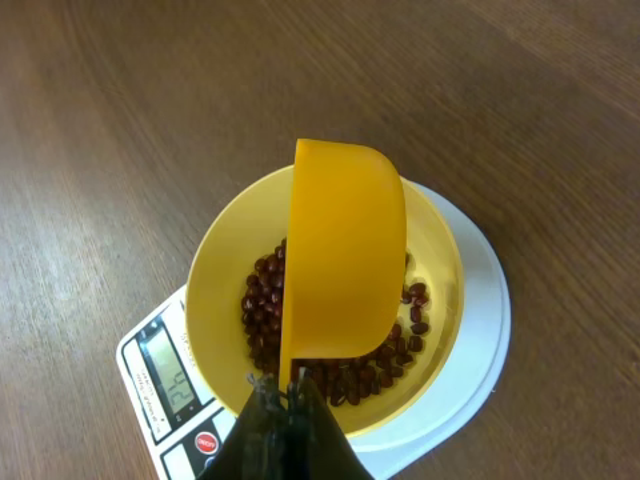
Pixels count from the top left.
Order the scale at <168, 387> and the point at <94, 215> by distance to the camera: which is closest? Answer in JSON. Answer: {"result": "scale at <168, 387>"}
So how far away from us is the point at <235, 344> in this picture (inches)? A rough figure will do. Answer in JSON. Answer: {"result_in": 8}
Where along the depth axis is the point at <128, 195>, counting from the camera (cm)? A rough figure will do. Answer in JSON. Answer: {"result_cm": 34}
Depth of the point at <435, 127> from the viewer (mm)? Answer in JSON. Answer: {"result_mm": 289}
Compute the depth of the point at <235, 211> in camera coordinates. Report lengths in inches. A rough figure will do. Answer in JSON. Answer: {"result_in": 8}
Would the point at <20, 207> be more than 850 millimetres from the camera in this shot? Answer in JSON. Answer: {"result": false}
